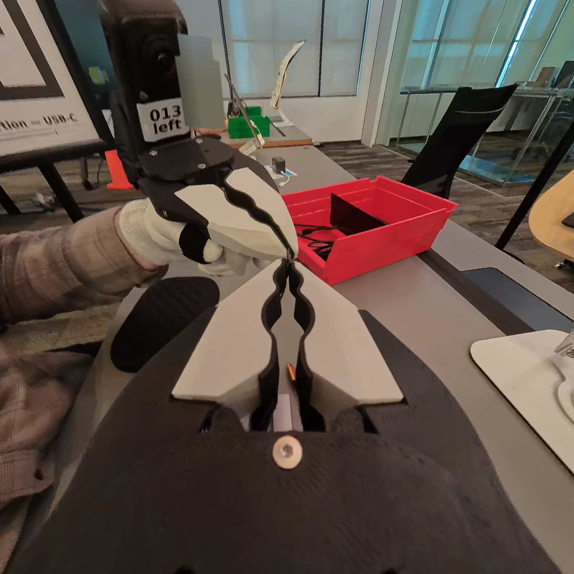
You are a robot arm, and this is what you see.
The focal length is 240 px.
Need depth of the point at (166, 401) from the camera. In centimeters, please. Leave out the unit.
6.3
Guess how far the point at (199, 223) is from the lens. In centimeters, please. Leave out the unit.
15.4
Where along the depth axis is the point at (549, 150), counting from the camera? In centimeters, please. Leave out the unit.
339.4
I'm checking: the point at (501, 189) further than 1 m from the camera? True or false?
True
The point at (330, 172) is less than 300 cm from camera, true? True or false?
True
